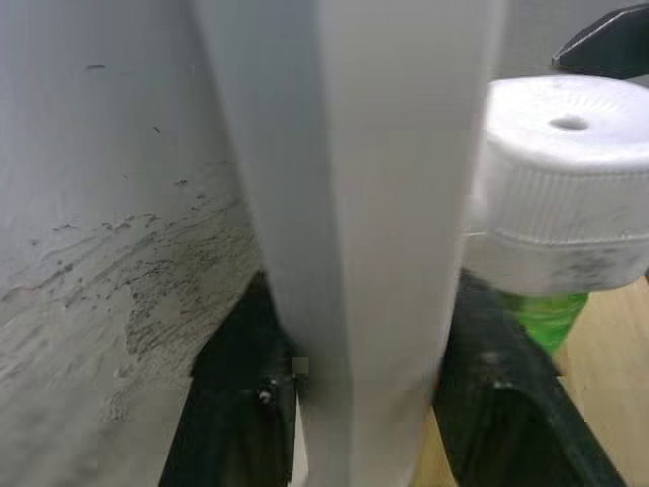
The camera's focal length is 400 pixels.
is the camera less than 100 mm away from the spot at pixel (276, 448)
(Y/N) Y
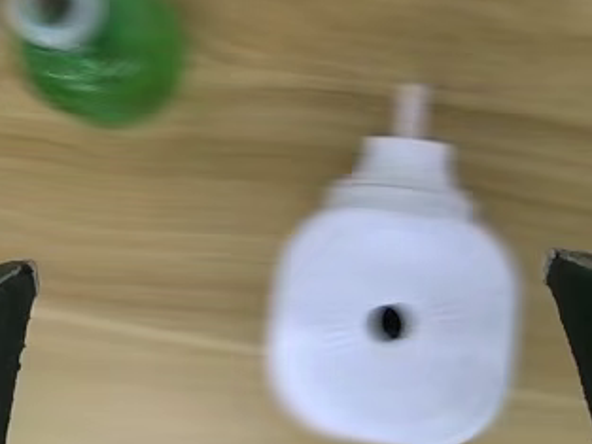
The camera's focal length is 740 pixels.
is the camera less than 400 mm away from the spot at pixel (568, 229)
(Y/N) Y
